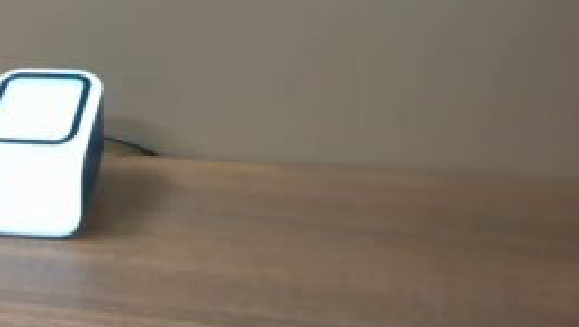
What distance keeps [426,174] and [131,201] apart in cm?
24.8

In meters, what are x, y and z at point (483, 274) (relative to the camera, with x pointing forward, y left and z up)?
(0.505, -0.122, -0.072)

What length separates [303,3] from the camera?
58.9cm

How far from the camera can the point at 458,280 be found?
49.7 cm

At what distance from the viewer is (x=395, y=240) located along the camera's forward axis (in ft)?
1.76

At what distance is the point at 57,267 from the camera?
0.47 meters

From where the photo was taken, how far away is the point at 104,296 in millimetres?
445

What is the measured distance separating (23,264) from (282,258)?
175mm

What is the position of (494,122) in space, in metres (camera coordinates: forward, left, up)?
(0.631, -0.161, 0.033)

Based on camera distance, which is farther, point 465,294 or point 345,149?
point 345,149

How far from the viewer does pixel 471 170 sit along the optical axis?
649 mm

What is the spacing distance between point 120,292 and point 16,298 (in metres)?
0.07

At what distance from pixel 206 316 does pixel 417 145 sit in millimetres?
277

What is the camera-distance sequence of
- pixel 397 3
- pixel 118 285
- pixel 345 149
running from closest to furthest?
pixel 118 285
pixel 397 3
pixel 345 149

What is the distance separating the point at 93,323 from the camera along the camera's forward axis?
417 mm

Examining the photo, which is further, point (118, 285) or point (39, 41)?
point (39, 41)

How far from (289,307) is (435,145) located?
246 mm

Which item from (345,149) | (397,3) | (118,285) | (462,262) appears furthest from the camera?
(345,149)

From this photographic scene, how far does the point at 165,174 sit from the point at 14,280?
0.614ft

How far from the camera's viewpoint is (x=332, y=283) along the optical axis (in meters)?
0.48

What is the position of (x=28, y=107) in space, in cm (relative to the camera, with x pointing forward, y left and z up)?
(52.4, 19.5, 4.2)

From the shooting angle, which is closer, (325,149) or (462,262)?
(462,262)

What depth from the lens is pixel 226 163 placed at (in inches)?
25.07
